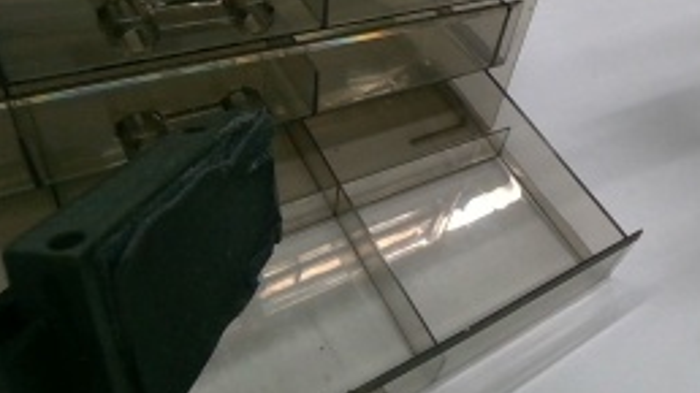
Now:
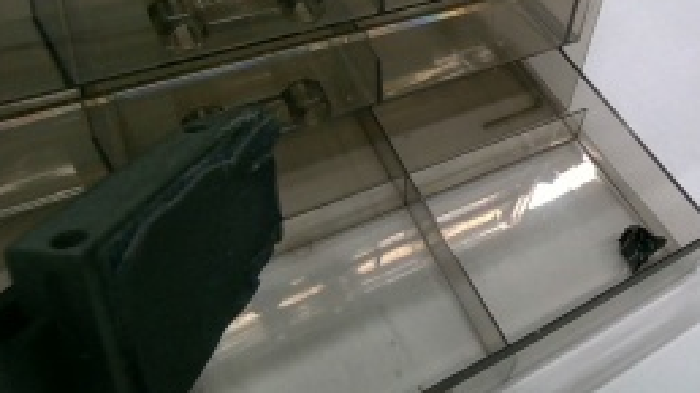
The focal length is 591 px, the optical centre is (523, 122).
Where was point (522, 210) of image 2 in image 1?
[442, 225]
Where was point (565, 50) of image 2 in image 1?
[491, 71]
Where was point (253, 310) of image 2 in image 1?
hidden
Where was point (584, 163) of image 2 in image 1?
[506, 179]
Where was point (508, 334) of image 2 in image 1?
[437, 335]
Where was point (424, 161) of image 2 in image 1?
[355, 172]
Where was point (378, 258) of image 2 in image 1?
[307, 267]
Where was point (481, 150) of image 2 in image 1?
[409, 164]
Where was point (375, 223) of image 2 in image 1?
[302, 234]
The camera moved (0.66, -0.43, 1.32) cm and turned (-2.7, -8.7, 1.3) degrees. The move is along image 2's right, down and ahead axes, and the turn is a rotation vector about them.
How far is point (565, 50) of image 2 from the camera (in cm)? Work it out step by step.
Same point in image 1: (491, 71)
Lens distortion: small
With the camera's turn undone = (491, 71) rotated by (2.7, 8.7, -1.3) degrees = (580, 42)
Shift in x = 580 - 565 = 15 px
Pixels from centre = 580 - 523 = 57 px
Depth = (focal length × move right - pixels from centre × move ahead) / shift = (591 × 0.66 - 57 × 1.32) / 15 = (390.06 - 75.24) / 15 = 314.82 / 15 = 21.0 cm
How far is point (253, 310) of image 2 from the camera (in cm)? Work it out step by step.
Same point in image 1: hidden, so can't triangulate
Estimated depth ≈ 16.8 cm
